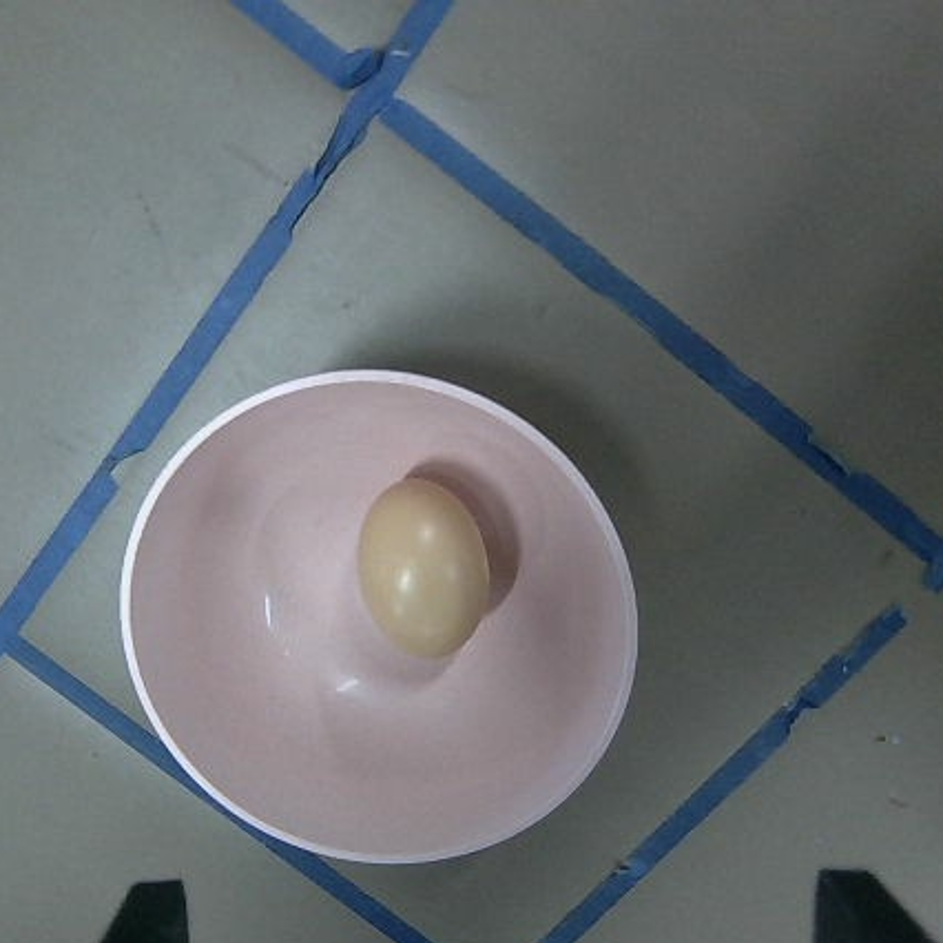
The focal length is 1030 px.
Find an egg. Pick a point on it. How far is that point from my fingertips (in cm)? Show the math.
Where the fingertips would meet: pixel (492, 903), depth ~ 16.0 cm
Egg: pixel (423, 574), depth ~ 32.1 cm
Ahead = object depth - fingertip depth = 32.1 - 16.0 = 16.1 cm
Right of the fingertips ~ -0.9 cm
Down from the fingertips ~ -4.5 cm
Distance = sqrt(ahead**2 + right**2 + down**2) = sqrt(16.1**2 + (-0.9)**2 + (-4.5)**2) = 16.7 cm
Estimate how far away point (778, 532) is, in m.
0.342
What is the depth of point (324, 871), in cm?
39.9
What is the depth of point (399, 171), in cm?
32.5
